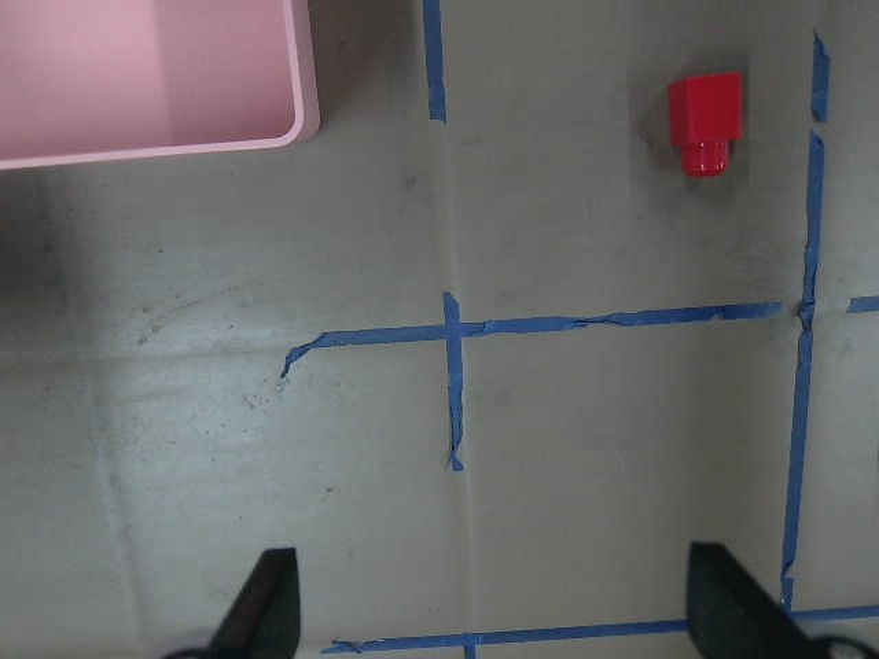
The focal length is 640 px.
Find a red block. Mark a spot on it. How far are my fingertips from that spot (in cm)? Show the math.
Where the fingertips would meet: at (489, 559), depth ≈ 16.0 cm
Red block: at (705, 111), depth ≈ 36.7 cm
Forward = object depth - fingertip depth = 36.7 - 16.0 = 20.7 cm
Right of the fingertips ≈ 13.9 cm
Down from the fingertips ≈ -18.3 cm
Distance = √(forward² + right² + down²) = √(20.7² + 13.9² + (-18.3)²) = 30.9 cm
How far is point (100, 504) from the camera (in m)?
0.454
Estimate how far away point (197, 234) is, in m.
0.411
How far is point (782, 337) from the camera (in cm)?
43.1
